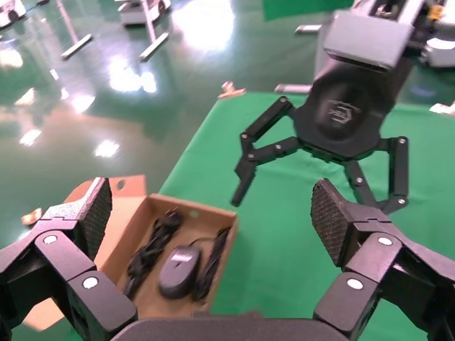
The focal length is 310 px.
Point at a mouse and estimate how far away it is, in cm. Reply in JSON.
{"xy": [178, 271], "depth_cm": 50.0}
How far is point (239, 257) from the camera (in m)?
0.54
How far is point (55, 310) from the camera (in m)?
0.48
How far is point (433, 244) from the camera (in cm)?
49.7
